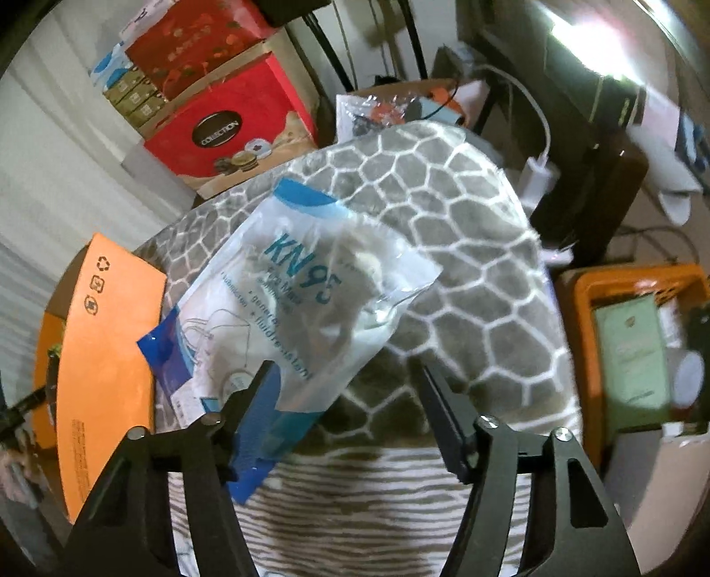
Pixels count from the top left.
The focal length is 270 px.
(1) Estimate depth: the point at (416, 465). I need it in millimeters.
Solution: 114
(2) Using depth, how far is the point at (251, 474) from the grey honeycomb blanket at (466, 248)? I need it in millimeters.
Solution: 189
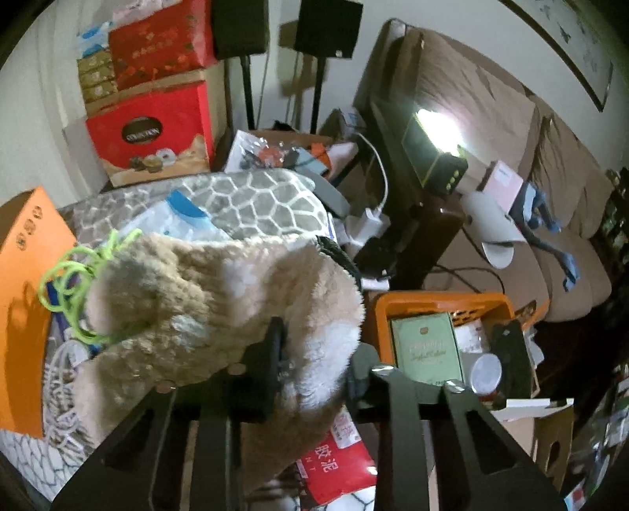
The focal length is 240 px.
(3) Estimate depth: the can at (486, 372). I need it in millimeters.
Solution: 207
(4) Using depth, how far is the brown sofa at (491, 118) from the can at (486, 372)? I need it in millimeters.
Solution: 768
